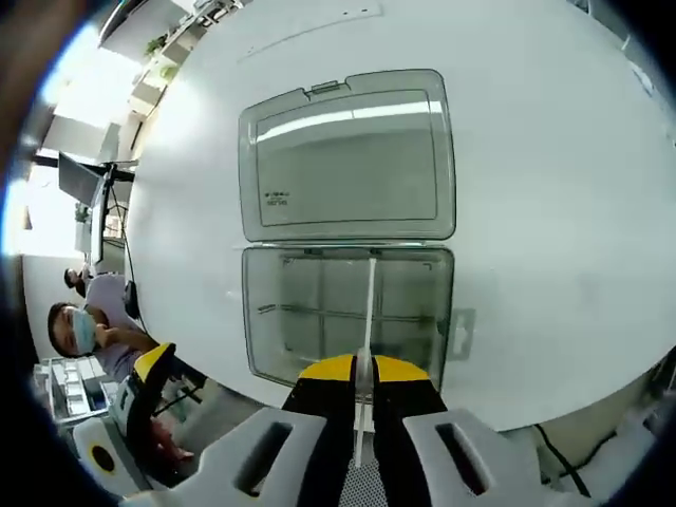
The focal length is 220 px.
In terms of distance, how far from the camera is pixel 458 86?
0.17m

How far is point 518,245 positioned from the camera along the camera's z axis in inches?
6.09

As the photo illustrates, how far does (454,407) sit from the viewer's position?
0.17 meters

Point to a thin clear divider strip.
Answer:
(376, 306)

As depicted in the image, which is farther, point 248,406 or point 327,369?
point 248,406

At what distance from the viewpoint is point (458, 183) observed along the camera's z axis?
0.17m

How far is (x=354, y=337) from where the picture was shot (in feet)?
0.63

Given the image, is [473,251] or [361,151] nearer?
[361,151]

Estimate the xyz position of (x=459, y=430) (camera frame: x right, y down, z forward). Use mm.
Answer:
(31, 52, 47)

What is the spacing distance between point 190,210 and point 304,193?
0.791ft

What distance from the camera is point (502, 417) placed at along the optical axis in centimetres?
14.8

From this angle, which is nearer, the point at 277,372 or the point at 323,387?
the point at 323,387

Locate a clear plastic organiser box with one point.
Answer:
(305, 338)

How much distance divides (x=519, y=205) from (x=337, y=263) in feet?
0.57

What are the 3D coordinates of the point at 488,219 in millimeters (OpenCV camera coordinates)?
(112, -33, 163)

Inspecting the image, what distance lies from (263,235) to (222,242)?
4.46 inches

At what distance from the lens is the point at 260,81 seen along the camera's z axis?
23.9 cm

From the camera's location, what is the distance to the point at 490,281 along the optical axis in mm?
162

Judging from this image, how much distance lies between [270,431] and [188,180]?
0.38 metres
